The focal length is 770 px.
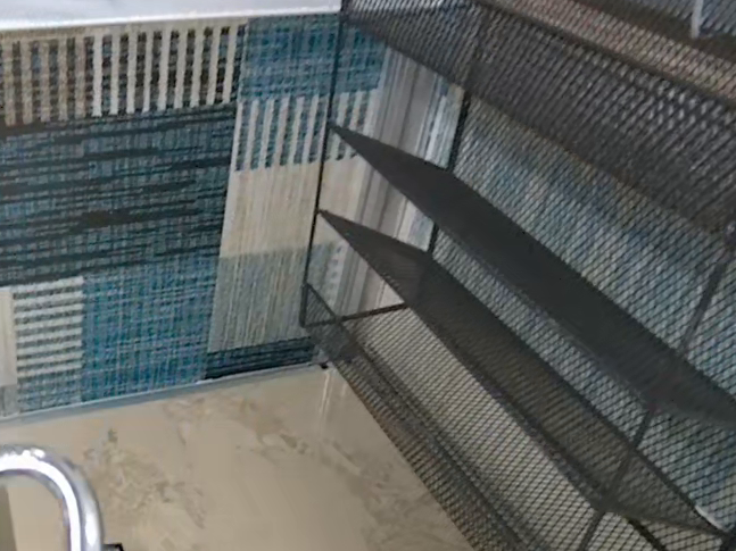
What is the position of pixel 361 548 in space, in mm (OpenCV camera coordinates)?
(-6, 204, 634)

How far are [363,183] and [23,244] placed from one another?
13.47 inches

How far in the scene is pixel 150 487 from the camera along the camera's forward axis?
2.056 feet

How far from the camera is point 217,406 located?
0.740 metres

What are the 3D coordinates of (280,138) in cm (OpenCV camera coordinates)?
(-8.6, -11.9, 75.6)

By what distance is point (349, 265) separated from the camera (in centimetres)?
86.0

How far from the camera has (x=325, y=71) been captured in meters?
0.753

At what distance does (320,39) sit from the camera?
2.399ft

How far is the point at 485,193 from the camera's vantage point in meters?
0.729

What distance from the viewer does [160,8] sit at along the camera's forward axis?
0.553 metres

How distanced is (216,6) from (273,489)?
36.4 centimetres

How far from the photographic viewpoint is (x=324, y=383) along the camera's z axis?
2.640 ft

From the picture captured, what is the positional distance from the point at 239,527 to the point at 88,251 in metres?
0.276

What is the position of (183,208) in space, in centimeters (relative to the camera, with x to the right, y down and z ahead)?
(-17.2, -6.1, 73.0)

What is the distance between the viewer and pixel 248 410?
0.742 meters
